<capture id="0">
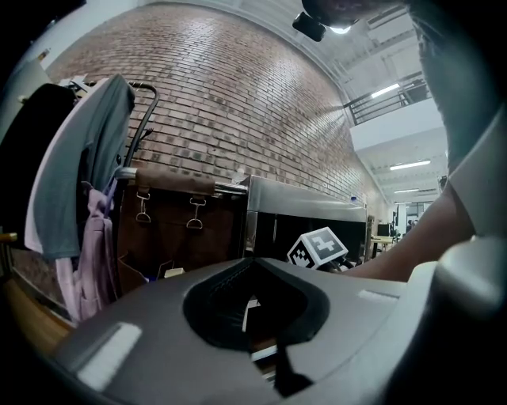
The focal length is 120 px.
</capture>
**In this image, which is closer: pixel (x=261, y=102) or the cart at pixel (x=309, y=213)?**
cart at pixel (x=309, y=213)

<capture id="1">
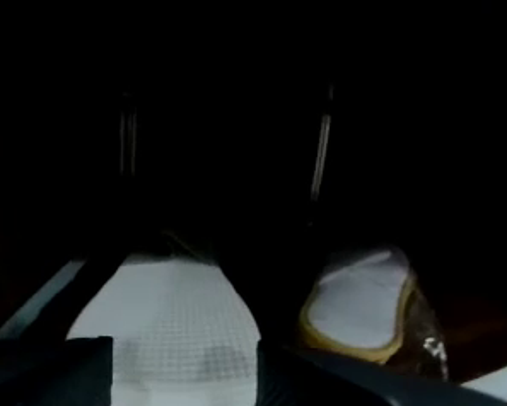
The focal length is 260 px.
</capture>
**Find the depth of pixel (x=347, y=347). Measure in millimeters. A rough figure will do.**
167

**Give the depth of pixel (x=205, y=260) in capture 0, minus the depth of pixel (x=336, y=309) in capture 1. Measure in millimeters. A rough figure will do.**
33

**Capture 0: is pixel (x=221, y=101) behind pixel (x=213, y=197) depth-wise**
yes

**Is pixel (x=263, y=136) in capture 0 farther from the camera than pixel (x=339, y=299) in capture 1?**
yes

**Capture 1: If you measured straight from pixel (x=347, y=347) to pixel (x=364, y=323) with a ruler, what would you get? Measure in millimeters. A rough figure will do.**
28

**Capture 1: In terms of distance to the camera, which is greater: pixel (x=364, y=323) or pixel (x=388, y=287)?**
pixel (x=388, y=287)

